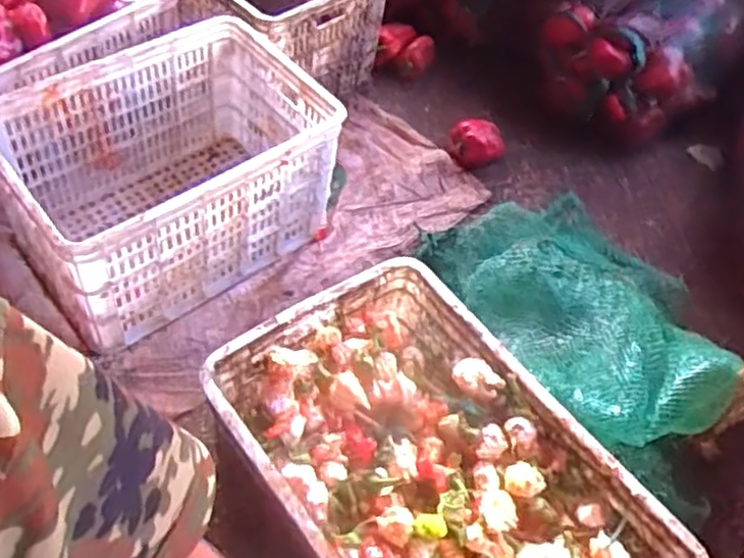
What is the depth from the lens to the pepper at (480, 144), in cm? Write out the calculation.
Opposite edges: (449, 144), (505, 144)
Physical span across the line of sight ≈ 12.1 cm
Apparent span = 505 − 449 = 56 px
Focal length ≈ 690 px
Distance from the camera = focal length × physical span / apparent span = 690 × 12.1 / 56 = 149.1 cm
